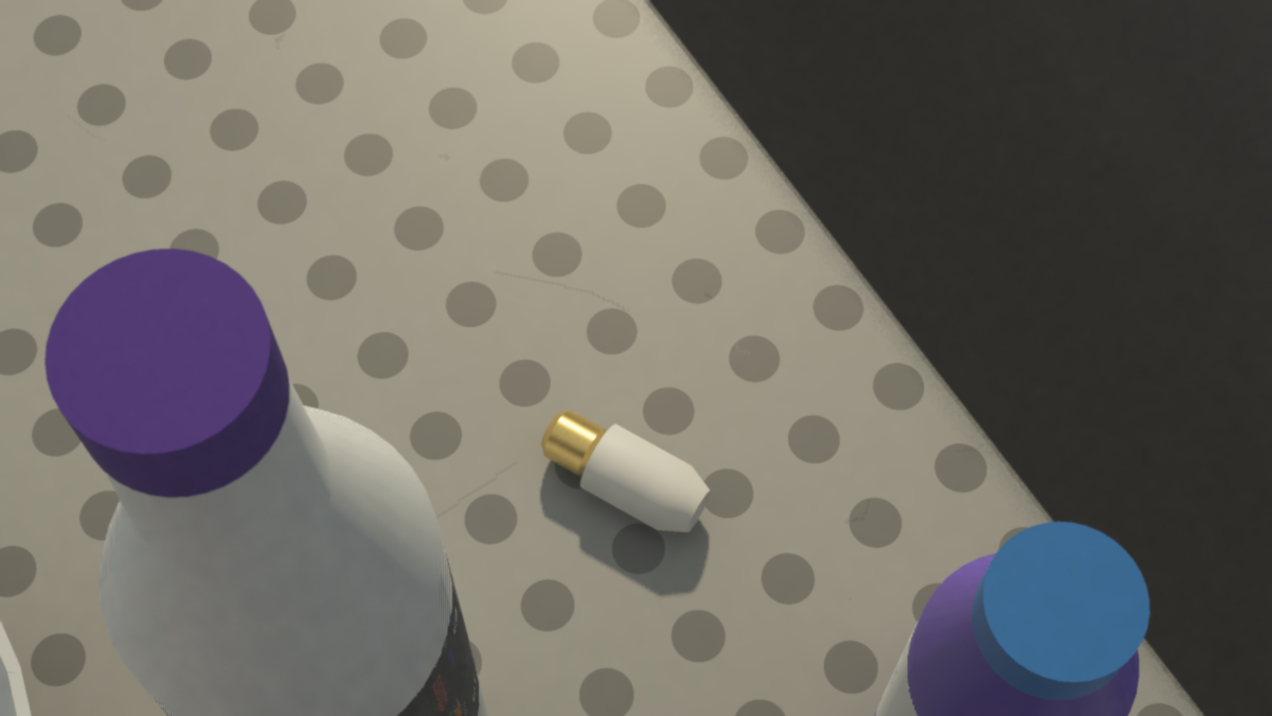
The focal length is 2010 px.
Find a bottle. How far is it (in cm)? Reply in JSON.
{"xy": [1029, 632], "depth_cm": 36.0}
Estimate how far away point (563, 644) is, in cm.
49.0
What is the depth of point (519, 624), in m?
0.492
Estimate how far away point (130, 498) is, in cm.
28.7
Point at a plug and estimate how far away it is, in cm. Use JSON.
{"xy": [627, 471], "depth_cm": 48.9}
